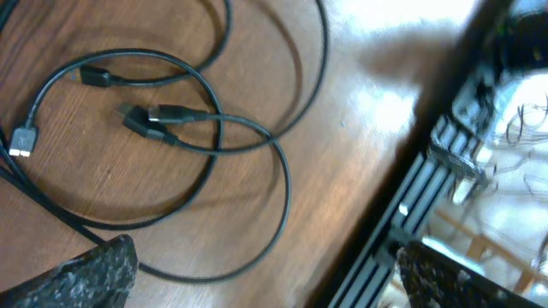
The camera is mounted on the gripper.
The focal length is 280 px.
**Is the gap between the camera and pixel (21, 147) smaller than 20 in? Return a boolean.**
True

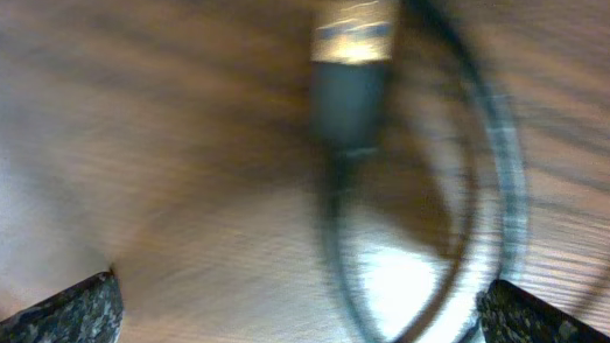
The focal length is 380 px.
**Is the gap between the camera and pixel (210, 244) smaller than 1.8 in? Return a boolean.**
False

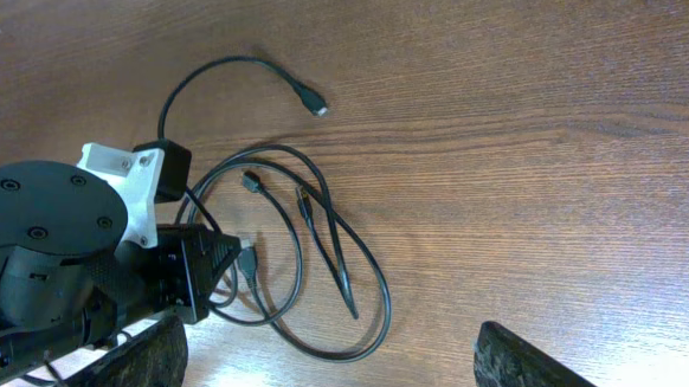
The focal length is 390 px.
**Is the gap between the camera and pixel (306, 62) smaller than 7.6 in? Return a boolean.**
False

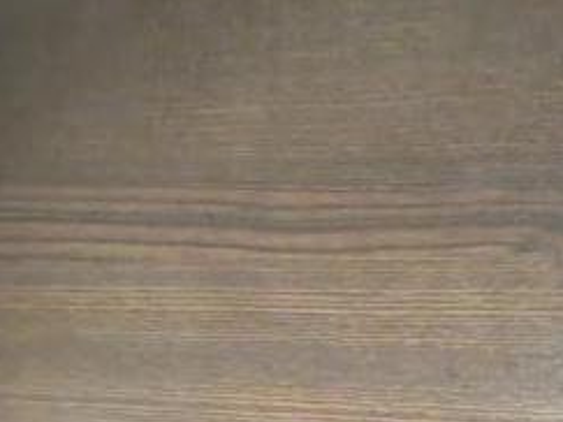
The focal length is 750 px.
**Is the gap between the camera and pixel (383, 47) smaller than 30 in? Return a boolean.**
True

